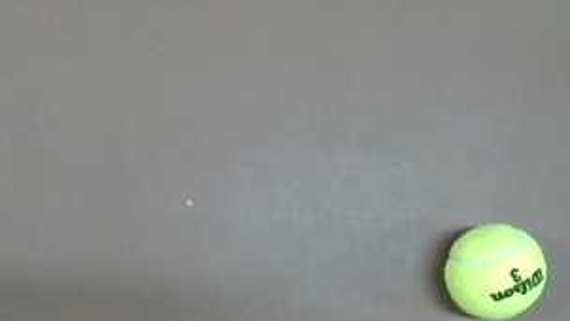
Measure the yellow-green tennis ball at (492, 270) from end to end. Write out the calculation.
Physical span ≈ 6.8 cm
Opposite edges: (444, 270), (546, 270)
Span in the image = 546 - 444 = 102 px
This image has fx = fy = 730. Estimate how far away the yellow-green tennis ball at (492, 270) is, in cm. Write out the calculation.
Depth = focal length * physical span / span in the image = 730 * 6.8 / 102 = 48.7 cm
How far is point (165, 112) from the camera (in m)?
0.547
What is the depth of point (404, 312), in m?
0.552
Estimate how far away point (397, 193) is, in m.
0.550
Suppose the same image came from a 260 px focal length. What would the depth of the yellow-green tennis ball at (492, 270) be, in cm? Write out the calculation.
Depth = focal length * physical span / span in the image = 260 * 6.8 / 102 = 17.3 cm
